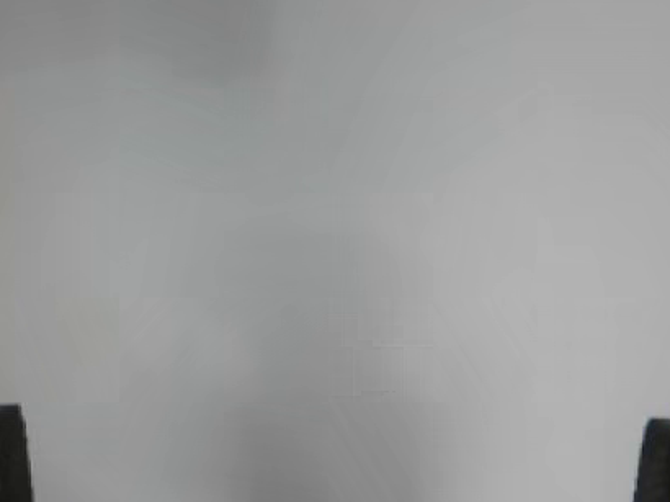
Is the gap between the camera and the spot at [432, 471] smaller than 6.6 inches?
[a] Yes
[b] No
[b] No
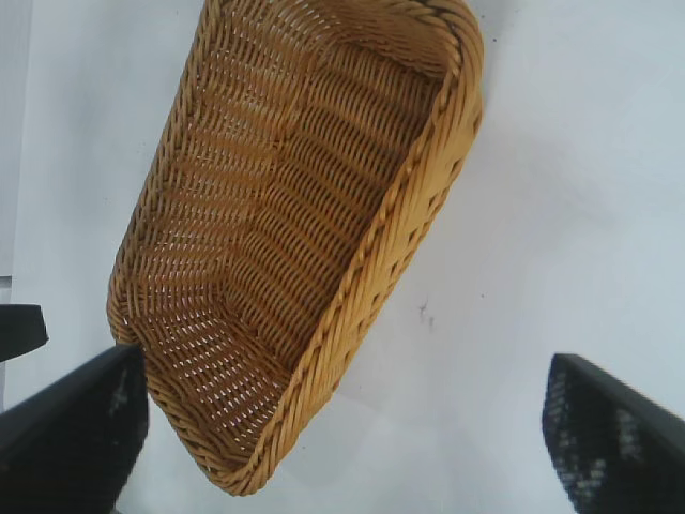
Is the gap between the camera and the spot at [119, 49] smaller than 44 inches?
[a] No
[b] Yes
[b] Yes
